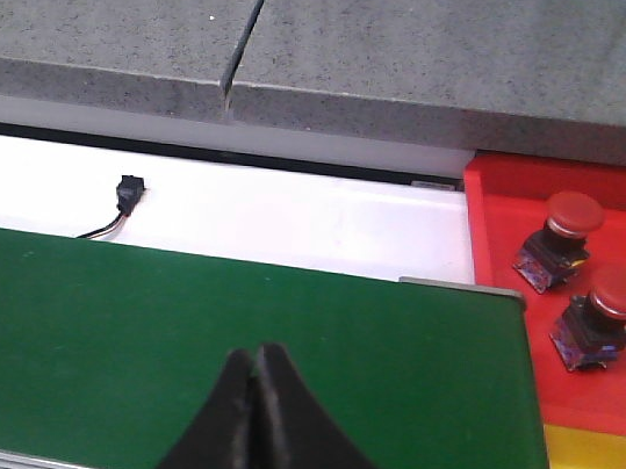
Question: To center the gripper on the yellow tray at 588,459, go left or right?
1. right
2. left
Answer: 1

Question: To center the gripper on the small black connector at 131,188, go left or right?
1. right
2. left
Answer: 2

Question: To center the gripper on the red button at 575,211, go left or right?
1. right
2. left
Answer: 1

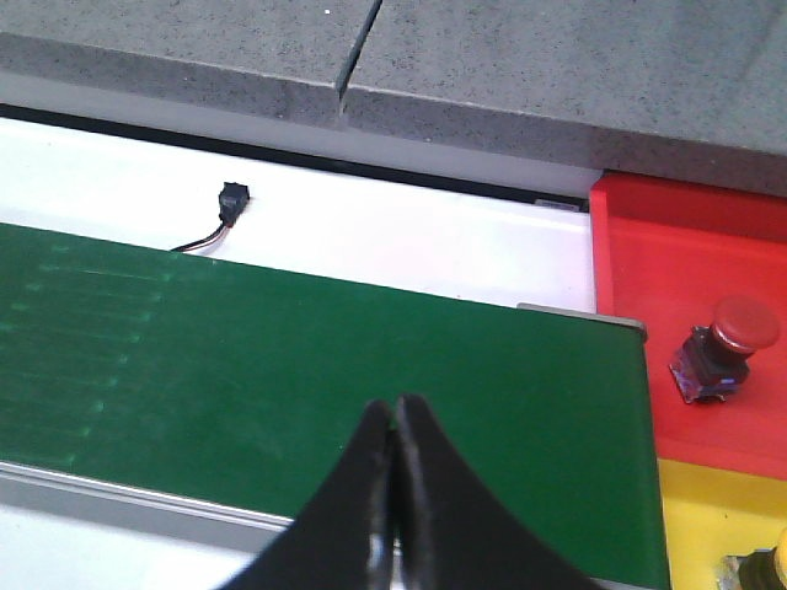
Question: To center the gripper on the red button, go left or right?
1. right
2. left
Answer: 1

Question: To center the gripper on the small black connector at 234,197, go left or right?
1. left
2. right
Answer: 1

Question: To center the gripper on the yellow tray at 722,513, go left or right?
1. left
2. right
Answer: 2

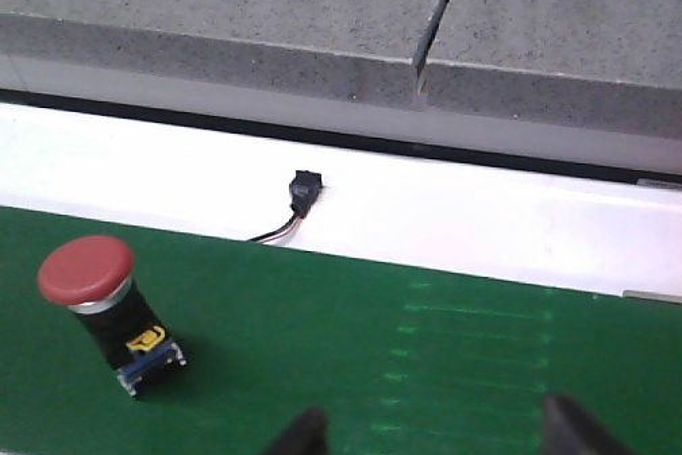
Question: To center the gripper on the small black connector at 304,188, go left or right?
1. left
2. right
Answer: 1

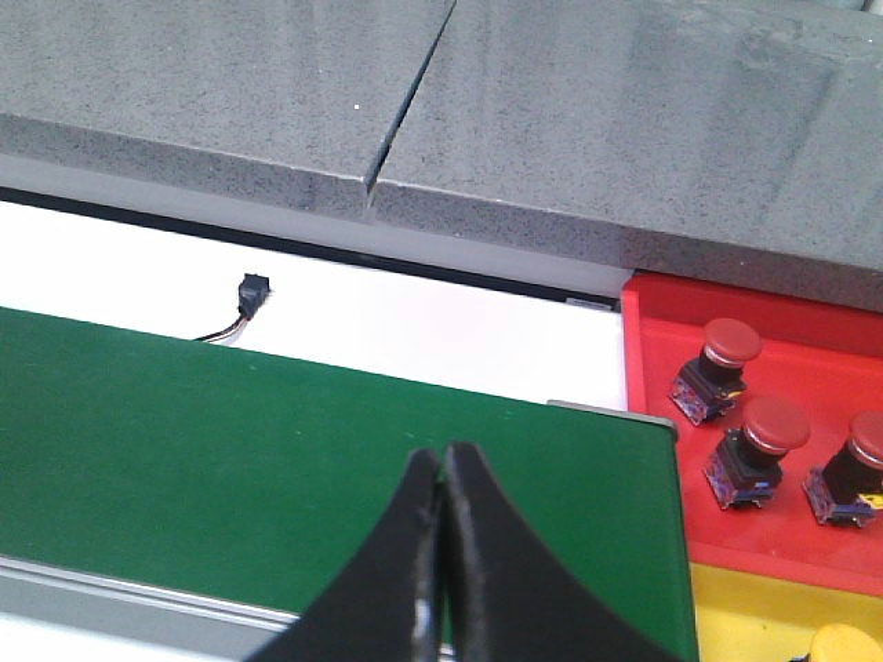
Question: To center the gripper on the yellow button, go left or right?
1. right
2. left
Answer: 1

